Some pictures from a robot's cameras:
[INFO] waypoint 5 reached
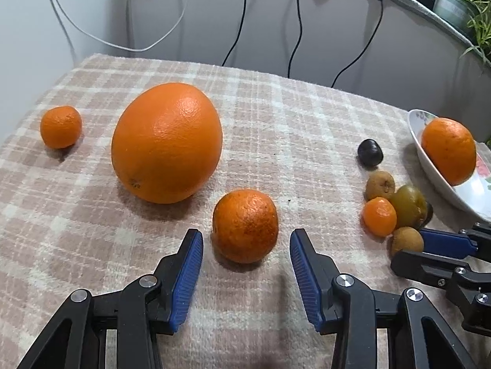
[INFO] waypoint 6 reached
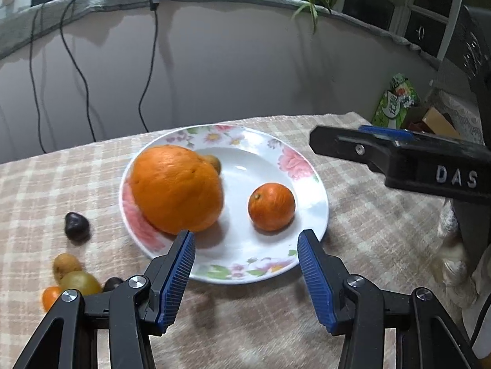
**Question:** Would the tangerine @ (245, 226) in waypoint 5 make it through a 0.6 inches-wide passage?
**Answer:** No

